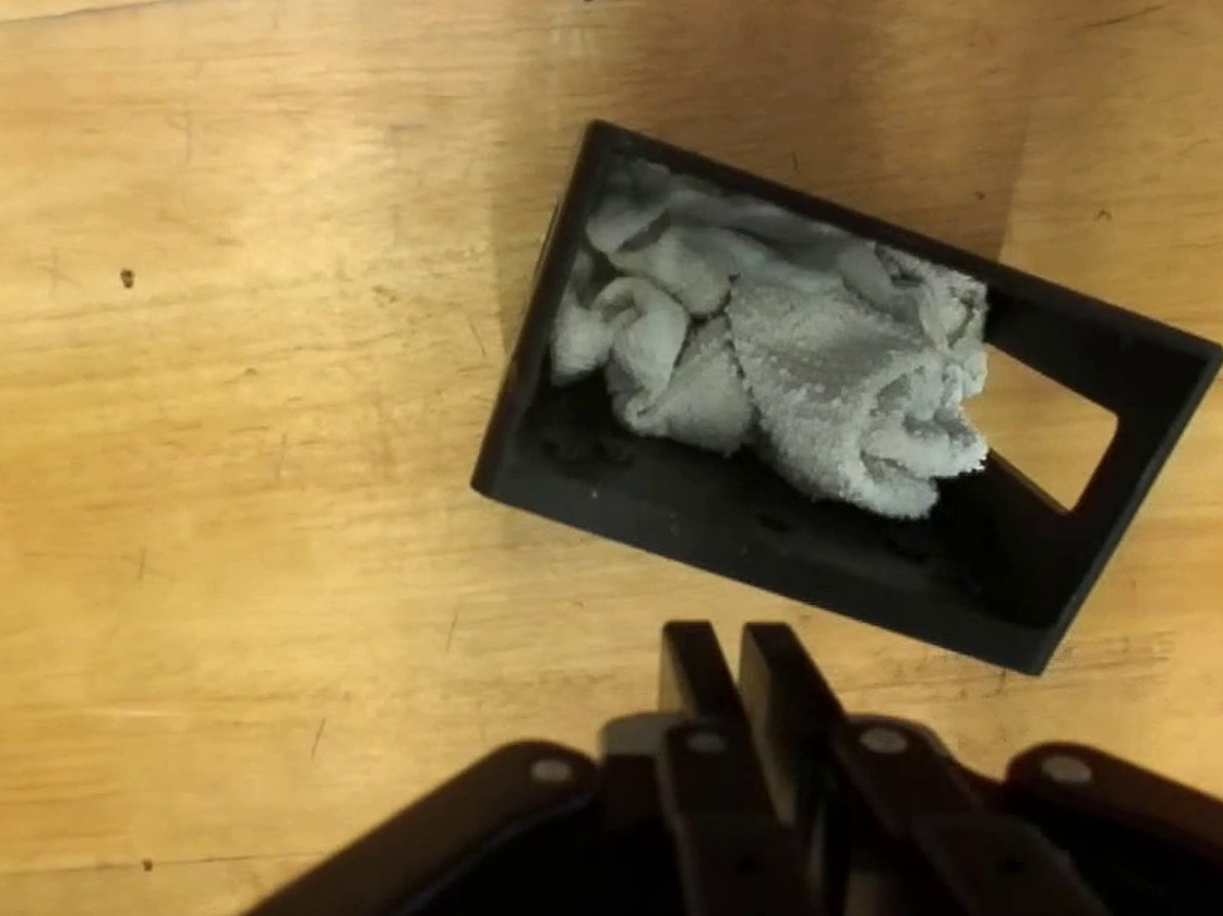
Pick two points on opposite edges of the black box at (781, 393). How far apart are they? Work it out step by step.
Physical size ≈ 13.6 cm
Edge pixels: (530, 303), (1130, 518)
Size in the image = √((1130 - 530)² + (518 - 303)²) = 637 px
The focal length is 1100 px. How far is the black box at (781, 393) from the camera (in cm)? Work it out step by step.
Distance = focal length × physical size / size in the image = 1100 × 13.6 / 637 = 23.5 cm
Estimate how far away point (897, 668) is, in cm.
39.5
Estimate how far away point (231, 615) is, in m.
0.40
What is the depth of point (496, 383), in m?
0.36
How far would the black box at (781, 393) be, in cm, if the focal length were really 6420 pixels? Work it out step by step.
Distance = focal length × physical size / size in the image = 6420 × 13.6 / 637 = 137.1 cm
